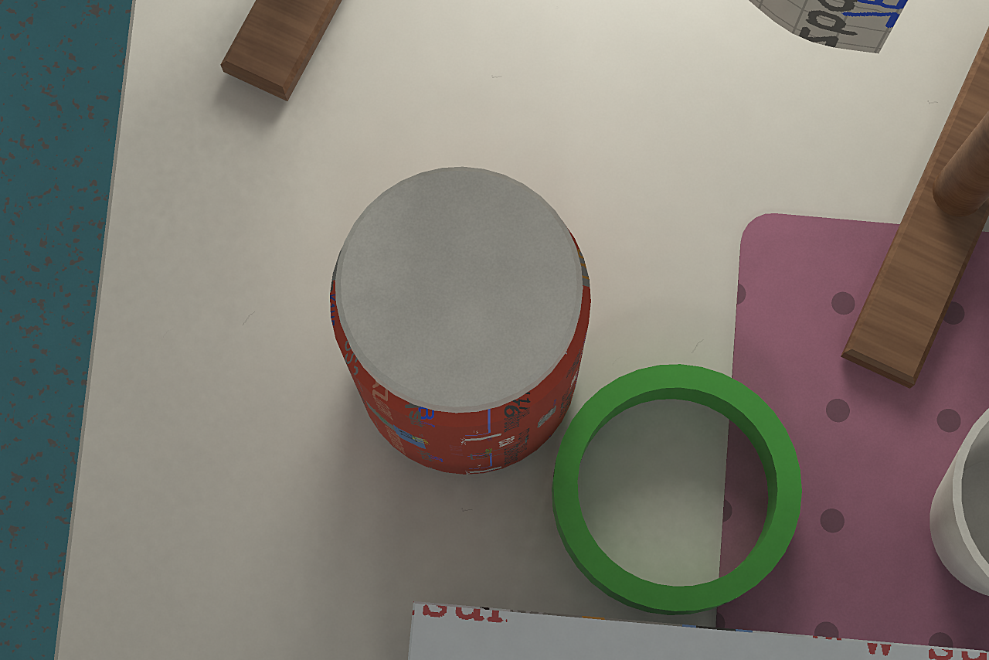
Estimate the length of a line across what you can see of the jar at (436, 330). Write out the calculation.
True size: about 8.6 cm
Opposite edges: (349, 369), (585, 266)
Size in pixels = sqrt((585 - 349)^2 + (369 - 266)^2) = 257 px
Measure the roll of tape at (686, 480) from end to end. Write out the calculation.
True size: about 9.6 cm
Opposite edges: (571, 558), (779, 419)
Size in pixels = sqrt((779 - 571)^2 + (558 - 419)^2) = 250 px
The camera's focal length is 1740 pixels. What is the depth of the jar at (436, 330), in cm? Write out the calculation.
Depth = focal length * true size / size in pixels = 1740 * 8.6 / 257 = 58.2 cm
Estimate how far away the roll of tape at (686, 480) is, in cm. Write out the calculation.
Depth = focal length * true size / size in pixels = 1740 * 9.6 / 250 = 66.8 cm
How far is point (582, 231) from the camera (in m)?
0.711
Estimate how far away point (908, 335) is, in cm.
68.6
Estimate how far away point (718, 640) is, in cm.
59.8
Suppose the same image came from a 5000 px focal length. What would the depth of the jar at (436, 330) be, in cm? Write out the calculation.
Depth = focal length * true size / size in pixels = 5000 * 8.6 / 257 = 167.3 cm
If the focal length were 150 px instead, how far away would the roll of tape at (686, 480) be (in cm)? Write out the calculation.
Depth = focal length * true size / size in pixels = 150 * 9.6 / 250 = 5.8 cm
